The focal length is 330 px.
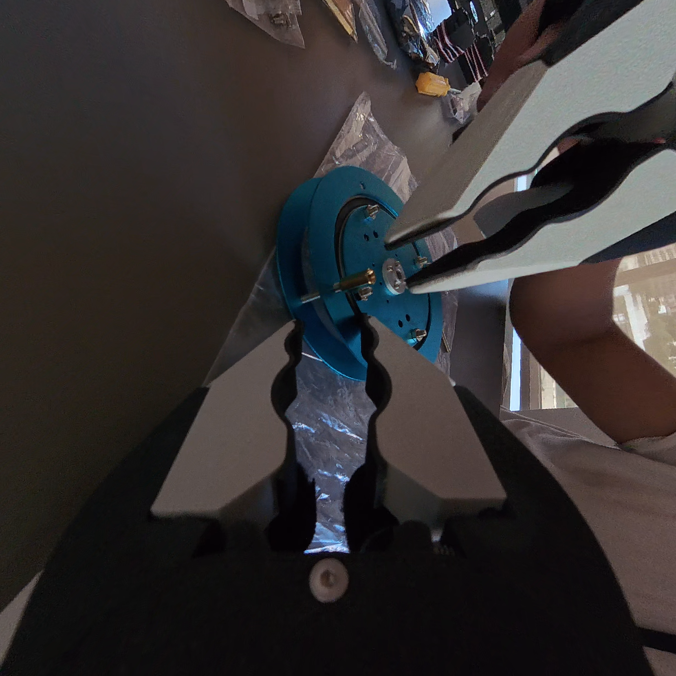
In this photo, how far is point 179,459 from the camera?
7.1 centimetres

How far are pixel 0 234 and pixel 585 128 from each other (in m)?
0.20

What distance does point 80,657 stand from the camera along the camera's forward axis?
4.0 centimetres

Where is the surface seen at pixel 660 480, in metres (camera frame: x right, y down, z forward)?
(0.334, 0.149, 0.337)

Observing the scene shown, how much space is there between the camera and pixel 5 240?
0.09 metres

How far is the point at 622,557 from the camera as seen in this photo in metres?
0.31

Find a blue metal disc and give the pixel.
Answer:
[351,274]

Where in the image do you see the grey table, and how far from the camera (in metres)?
(93,172), 0.108 metres

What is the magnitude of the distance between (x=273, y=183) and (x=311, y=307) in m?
0.07

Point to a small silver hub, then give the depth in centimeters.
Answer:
(393, 276), 18.0 centimeters

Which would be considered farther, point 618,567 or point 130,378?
point 618,567

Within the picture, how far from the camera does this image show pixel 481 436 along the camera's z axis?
78 mm

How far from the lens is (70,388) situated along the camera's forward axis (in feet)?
0.30

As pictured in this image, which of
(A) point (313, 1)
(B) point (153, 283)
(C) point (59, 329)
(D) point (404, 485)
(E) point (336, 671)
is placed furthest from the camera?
(A) point (313, 1)

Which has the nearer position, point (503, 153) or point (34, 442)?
point (34, 442)

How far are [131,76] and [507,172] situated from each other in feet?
0.45

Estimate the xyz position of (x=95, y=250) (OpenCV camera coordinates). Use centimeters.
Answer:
(-7.6, -2.7, 10.4)

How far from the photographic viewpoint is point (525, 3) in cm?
162.9

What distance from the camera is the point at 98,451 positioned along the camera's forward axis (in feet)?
0.30
